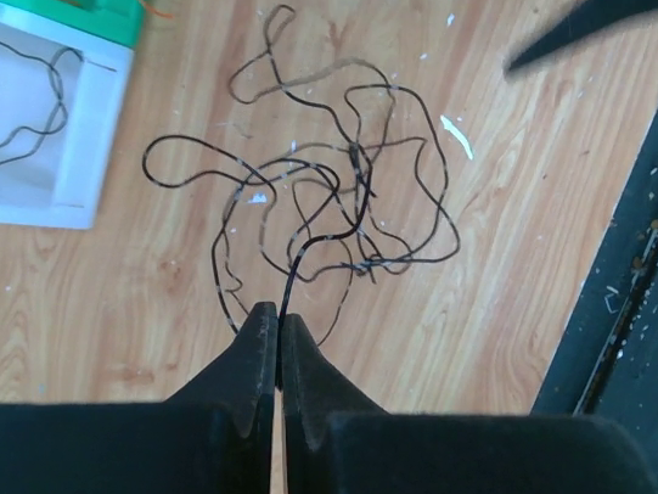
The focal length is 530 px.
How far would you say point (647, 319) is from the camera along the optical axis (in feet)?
1.206

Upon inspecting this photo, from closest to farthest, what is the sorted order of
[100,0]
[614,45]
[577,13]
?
[577,13] → [100,0] → [614,45]

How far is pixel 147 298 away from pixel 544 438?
37.4cm

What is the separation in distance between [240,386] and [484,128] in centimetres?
30.1

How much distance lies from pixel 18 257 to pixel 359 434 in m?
0.415

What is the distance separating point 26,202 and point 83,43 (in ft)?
0.345

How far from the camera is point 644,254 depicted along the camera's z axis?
373mm

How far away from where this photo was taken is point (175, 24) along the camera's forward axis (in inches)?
13.40

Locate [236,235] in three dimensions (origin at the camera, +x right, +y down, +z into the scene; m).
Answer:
(-0.066, -0.008, 0.366)

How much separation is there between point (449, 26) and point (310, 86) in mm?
94

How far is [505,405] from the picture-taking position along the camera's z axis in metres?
0.383

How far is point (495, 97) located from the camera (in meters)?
0.343

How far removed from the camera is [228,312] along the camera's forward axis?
377 millimetres

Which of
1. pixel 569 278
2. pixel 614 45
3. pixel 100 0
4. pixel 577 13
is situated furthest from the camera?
pixel 569 278

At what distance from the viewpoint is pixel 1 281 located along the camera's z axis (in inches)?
14.92

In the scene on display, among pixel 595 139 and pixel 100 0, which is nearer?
pixel 100 0

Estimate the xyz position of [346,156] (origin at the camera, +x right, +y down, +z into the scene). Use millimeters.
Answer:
(10, -60, 353)

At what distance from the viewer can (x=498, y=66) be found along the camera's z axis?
0.340 m

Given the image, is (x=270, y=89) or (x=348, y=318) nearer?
(x=270, y=89)

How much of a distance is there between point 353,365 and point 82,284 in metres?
0.210

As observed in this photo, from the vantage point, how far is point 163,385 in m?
0.390

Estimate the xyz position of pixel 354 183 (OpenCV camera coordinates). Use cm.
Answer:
(1.6, -4.3, 35.6)

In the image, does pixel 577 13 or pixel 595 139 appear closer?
pixel 577 13
